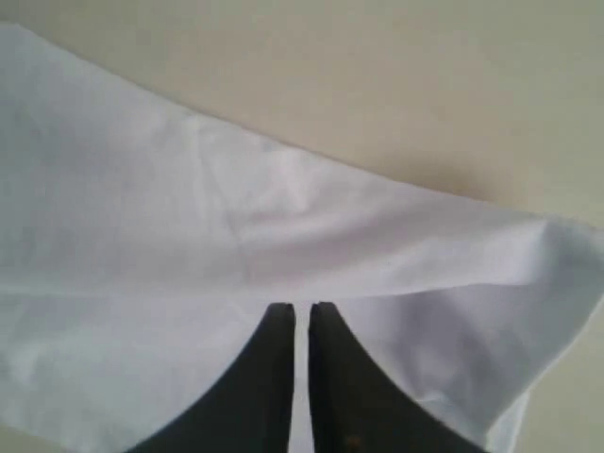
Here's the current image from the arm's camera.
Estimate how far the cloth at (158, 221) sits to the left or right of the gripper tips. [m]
My estimate is 0.071 m to the left.

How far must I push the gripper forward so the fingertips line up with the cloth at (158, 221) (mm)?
The cloth at (158, 221) is 119 mm ahead.

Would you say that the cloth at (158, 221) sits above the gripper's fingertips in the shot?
Yes.

